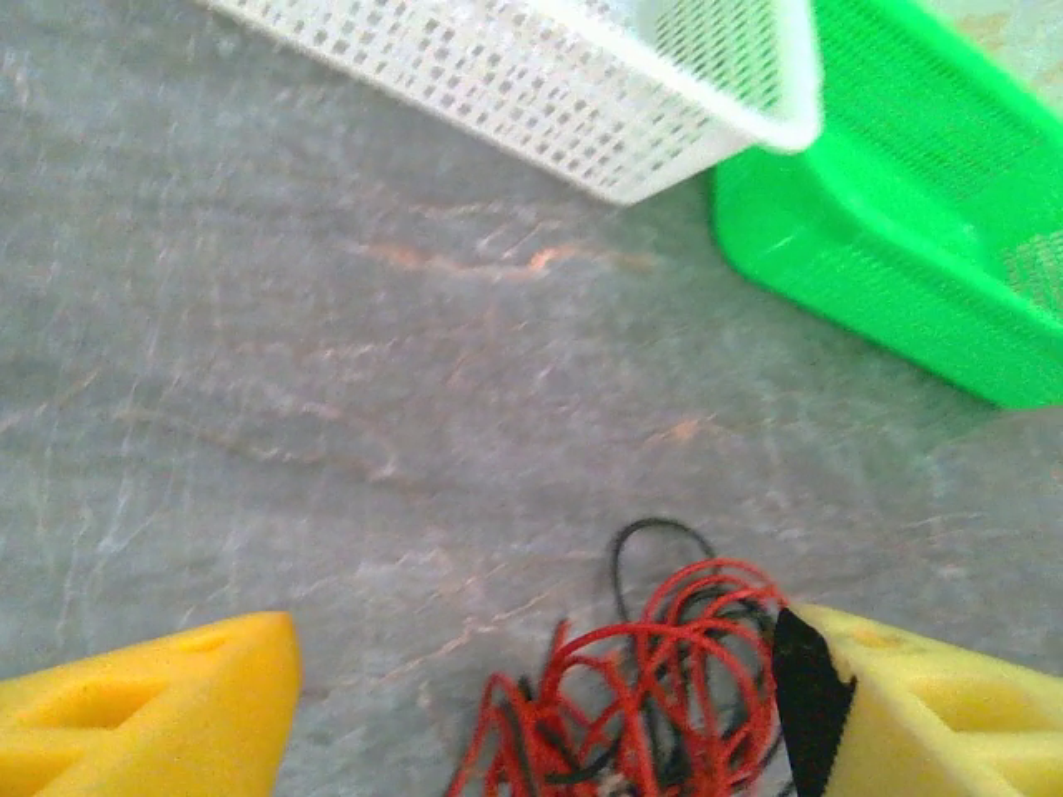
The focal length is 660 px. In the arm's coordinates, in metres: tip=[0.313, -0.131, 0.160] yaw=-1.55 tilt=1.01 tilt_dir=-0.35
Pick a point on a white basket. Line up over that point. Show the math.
White basket: pixel (625, 100)
Where the gripper would land: (310, 685)
Error right in the image ≈ 0.083 m
Error up in the image ≈ 0.230 m
Image right, in the arm's axes = (cos(yaw), sin(yaw)) = (cos(-1.55), sin(-1.55)) = (0.021, -1.000)
Image up, in the arm's axes = (-sin(yaw), cos(yaw)) = (1.000, 0.021)
Move = error right · image right + error up · image up = 0.083 · (0.021, -1.000) + 0.230 · (1.000, 0.021) = (0.232, -0.078) m
Target = tip + move = (0.313, -0.131) + (0.232, -0.078) = (0.545, -0.209) m
Length of the move = √(0.232² + (-0.078)²) = 0.245 m
Already lined up (within 0.02 m)? 0.245 ≥ 0.02, so no
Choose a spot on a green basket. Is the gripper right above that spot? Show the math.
Green basket: pixel (869, 241)
Where the gripper would land: (310, 685)
Error right in the image ≈ 0.223 m
Error up in the image ≈ 0.201 m
Image right, in the arm's axes = (cos(yaw), sin(yaw)) = (cos(-1.55), sin(-1.55)) = (0.021, -1.000)
Image up, in the arm's axes = (-sin(yaw), cos(yaw)) = (1.000, 0.021)
Move = error right · image right + error up · image up = 0.223 · (0.021, -1.000) + 0.201 · (1.000, 0.021) = (0.206, -0.219) m
Target = tip + move = (0.313, -0.131) + (0.206, -0.219) = (0.519, -0.350) m
Length of the move = √(0.206² + (-0.219)²) = 0.301 m
Lined up (within 0.02 m)? 0.301 ≥ 0.02, so no
